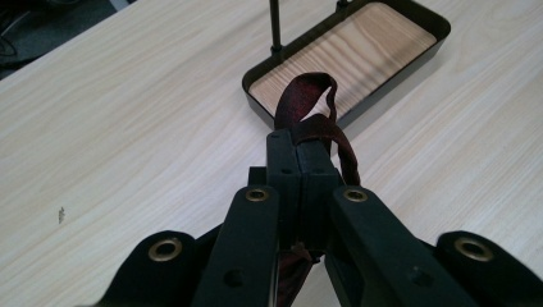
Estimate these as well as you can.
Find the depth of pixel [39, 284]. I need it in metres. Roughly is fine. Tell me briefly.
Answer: 0.24 m from the camera.
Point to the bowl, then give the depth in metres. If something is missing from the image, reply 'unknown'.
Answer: unknown
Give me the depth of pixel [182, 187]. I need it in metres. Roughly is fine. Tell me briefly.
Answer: 0.26 m, roughly.
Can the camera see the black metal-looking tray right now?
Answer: yes
